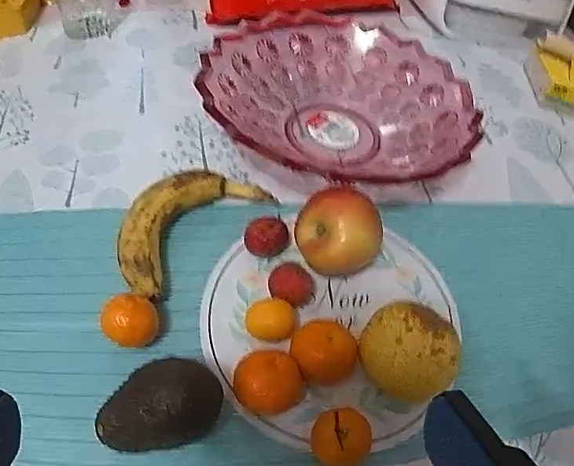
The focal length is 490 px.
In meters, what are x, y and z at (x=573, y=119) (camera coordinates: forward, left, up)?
(0.588, -0.412, 0.162)

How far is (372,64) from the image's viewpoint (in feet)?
1.718

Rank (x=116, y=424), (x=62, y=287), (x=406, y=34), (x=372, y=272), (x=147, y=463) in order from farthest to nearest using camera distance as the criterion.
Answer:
(x=406, y=34), (x=372, y=272), (x=62, y=287), (x=147, y=463), (x=116, y=424)

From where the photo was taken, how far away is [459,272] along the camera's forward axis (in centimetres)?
40.3

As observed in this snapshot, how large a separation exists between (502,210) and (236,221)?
268 mm

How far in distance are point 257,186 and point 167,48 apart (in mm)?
276

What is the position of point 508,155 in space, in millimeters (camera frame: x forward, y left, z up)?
(511, -256, 89)

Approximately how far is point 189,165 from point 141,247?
0.122 m

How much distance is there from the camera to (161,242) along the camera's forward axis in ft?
1.263

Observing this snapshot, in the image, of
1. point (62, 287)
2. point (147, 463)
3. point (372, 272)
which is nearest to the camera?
point (147, 463)

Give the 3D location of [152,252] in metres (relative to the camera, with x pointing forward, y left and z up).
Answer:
(0.349, 0.100, -0.014)

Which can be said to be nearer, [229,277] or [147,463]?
[147,463]

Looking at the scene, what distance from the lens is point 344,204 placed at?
35.1 centimetres

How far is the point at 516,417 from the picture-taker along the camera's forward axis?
0.325 m

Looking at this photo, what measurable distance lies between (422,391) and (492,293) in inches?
5.68

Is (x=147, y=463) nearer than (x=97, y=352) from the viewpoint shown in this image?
Yes

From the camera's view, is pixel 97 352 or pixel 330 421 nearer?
pixel 330 421

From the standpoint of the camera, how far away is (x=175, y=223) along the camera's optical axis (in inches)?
15.68

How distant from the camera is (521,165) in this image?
0.504 m

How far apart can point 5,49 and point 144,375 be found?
21.20 inches

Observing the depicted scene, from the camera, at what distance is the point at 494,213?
0.452 m

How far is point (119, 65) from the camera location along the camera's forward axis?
535 millimetres

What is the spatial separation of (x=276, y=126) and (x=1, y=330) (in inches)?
12.51
